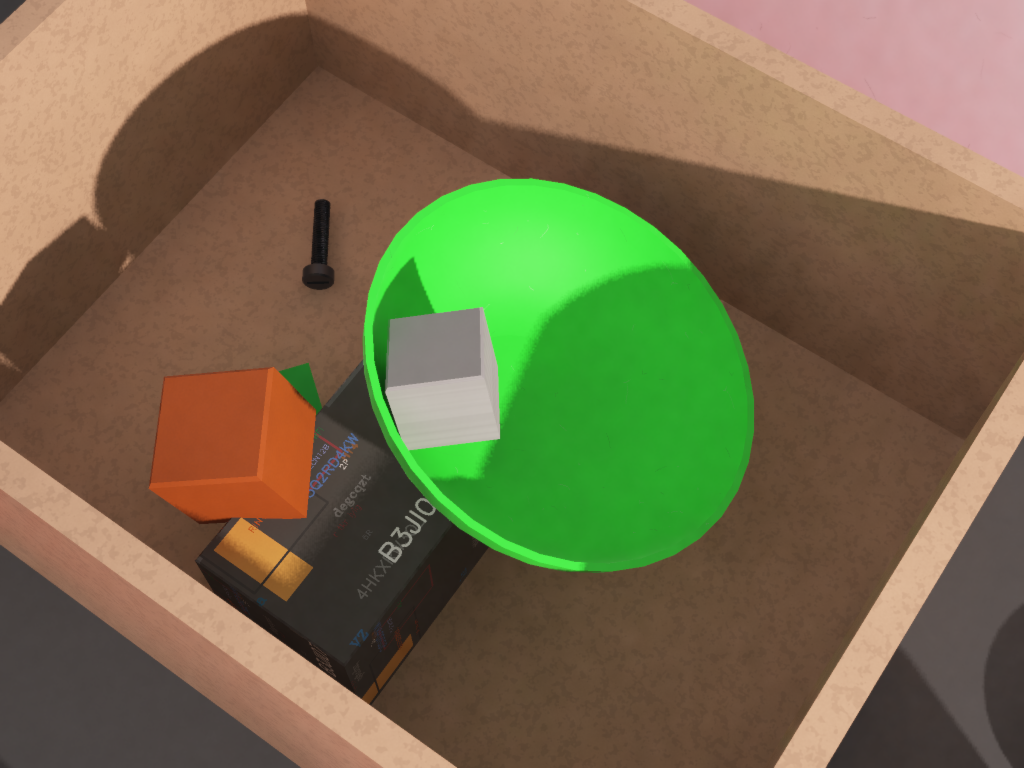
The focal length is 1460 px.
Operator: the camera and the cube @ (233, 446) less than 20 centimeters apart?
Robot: no
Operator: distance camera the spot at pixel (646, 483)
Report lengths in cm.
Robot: 57
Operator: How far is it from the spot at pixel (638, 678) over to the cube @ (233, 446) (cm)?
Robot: 20
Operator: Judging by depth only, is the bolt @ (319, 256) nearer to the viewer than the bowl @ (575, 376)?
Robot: no
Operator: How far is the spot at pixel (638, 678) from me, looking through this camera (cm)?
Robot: 62
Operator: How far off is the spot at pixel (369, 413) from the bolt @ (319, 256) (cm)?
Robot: 13
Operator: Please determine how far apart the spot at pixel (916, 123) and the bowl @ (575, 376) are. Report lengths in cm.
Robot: 16
